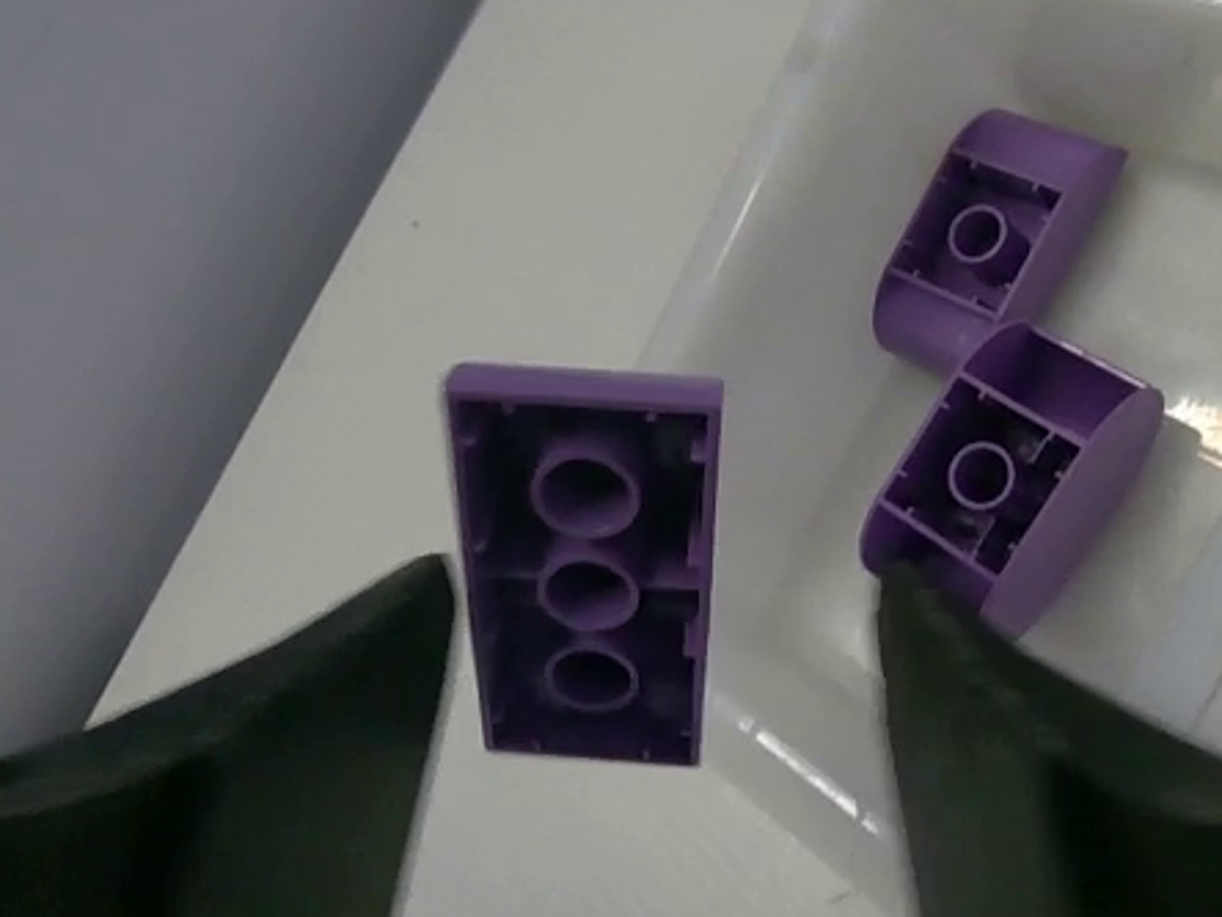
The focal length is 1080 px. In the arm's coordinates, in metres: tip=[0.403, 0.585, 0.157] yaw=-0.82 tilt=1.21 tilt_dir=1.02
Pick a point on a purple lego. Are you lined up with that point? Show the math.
Purple lego: pixel (587, 565)
Where the gripper would land if it went straight down: (659, 585)
Gap right in the picture ~ 0.005 m (as if seen from straight overhead; perspective puts the point's pixel left of the landing spot)
Gap up in the picture ~ -0.001 m
Picture right, in the arm's axes = (cos(yaw), sin(yaw)) = (cos(-0.82), sin(-0.82)) = (0.682, -0.731)
Picture up, in the arm's axes = (-sin(yaw), cos(yaw)) = (0.731, 0.682)
Move = gap right * picture right + gap up * picture up = 0.005 * (0.682, -0.731) + (-0.001) * (0.731, 0.682) = (0.003, -0.004) m
Goal = tip + move = (0.403, 0.585) + (0.003, -0.004) = (0.406, 0.581) m
Distance to move = sqrt(0.003**2 + (-0.004)**2) = 0.005 m
Lined up (within 0.02 m)? 0.005 < 0.02, so yes
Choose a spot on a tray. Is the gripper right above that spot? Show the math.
Tray: pixel (760, 158)
Where the gripper would land if it went straight down: (659, 585)
Gap right in the picture ~ -0.006 m (as if seen from straight overhead; perspective puts the point's pixel right of the landing spot)
Gap up in the picture ~ 0.086 m
Picture right, in the arm's axes = (cos(yaw), sin(yaw)) = (cos(-0.82), sin(-0.82)) = (0.682, -0.731)
Picture up, in the arm's axes = (-sin(yaw), cos(yaw)) = (0.731, 0.682)
Move = gap right * picture right + gap up * picture up = -0.006 * (0.682, -0.731) + 0.086 * (0.731, 0.682) = (0.059, 0.063) m
Goal = tip + move = (0.403, 0.585) + (0.059, 0.063) = (0.462, 0.648) m
Distance to move = sqrt(0.059**2 + 0.063**2) = 0.086 m
Lined up (within 0.02 m)? 0.086 >= 0.02, so no
